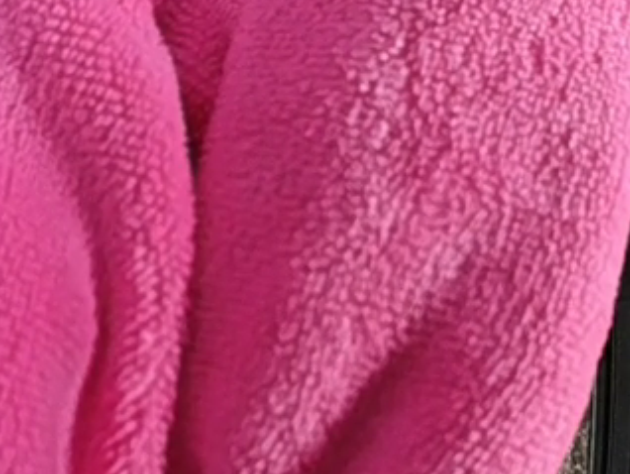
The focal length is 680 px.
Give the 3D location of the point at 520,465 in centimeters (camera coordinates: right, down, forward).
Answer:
(2.0, 2.2, 6.1)

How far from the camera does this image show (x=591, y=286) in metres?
0.065

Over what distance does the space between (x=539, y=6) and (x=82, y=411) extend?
6.7 centimetres

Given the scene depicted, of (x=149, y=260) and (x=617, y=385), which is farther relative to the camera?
(x=617, y=385)

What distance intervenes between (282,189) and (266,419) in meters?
0.024

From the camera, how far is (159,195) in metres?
0.076

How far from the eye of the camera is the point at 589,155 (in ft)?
0.216

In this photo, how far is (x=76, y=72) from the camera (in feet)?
0.243

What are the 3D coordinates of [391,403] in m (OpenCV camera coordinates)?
(0.008, 0.016, 0.065)

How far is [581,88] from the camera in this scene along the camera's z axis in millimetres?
66

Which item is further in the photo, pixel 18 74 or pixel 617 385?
pixel 617 385

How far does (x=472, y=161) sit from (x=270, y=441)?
0.113 ft

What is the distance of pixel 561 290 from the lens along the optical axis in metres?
0.064

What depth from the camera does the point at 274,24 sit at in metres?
0.076

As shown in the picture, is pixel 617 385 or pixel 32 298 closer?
pixel 32 298

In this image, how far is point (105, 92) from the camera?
0.246 ft

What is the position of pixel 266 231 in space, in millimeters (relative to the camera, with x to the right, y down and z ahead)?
(-5, -1, 71)

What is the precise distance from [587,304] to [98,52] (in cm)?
6.0

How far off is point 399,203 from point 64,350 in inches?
1.53

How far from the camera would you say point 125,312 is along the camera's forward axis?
75 millimetres

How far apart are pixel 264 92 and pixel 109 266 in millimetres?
26
